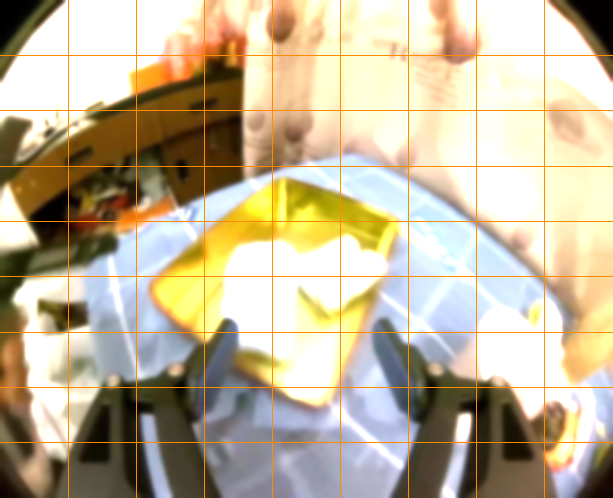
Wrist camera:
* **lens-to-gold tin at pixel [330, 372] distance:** 18.9 cm.
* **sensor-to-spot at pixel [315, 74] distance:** 41.0 cm.
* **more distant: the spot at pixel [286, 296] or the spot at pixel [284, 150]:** The spot at pixel [284, 150].
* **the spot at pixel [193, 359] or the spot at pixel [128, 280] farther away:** The spot at pixel [128, 280].
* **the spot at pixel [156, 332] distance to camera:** 19.2 cm.
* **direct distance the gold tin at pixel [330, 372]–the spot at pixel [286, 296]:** 7.8 cm.
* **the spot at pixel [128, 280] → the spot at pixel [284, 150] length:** 61.5 cm.
